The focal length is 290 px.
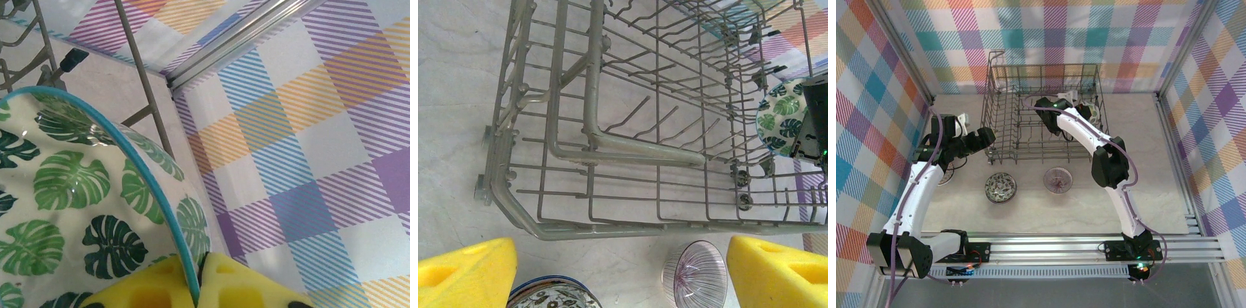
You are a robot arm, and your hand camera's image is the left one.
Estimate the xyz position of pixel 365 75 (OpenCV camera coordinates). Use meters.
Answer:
(0.249, -0.122, 0.465)

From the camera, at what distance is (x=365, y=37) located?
0.465 m

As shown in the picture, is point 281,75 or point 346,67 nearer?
point 346,67

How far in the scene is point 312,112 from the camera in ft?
1.649

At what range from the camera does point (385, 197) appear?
1.483ft

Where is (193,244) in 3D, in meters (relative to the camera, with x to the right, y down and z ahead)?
(-0.003, 0.025, 0.080)

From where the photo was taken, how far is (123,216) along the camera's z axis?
0.145 metres

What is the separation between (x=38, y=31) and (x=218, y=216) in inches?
17.08

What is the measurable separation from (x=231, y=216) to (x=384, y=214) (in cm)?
25.4

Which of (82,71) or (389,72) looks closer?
(82,71)

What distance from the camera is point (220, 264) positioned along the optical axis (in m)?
0.081

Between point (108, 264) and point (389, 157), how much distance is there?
0.449m

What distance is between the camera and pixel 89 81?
0.379m

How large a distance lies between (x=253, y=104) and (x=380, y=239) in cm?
30.3

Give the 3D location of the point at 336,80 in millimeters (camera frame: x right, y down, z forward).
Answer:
(213, -120, 484)

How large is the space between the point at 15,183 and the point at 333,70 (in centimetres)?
48.8

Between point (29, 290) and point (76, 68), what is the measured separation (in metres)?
0.303

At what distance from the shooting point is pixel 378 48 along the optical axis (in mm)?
457

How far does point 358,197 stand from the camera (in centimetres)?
46.9

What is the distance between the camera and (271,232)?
0.536m

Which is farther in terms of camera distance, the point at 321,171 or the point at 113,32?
the point at 321,171

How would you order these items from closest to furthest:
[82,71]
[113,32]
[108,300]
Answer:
[108,300] → [82,71] → [113,32]

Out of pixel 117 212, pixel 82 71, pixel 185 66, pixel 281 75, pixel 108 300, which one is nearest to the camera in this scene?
pixel 108 300
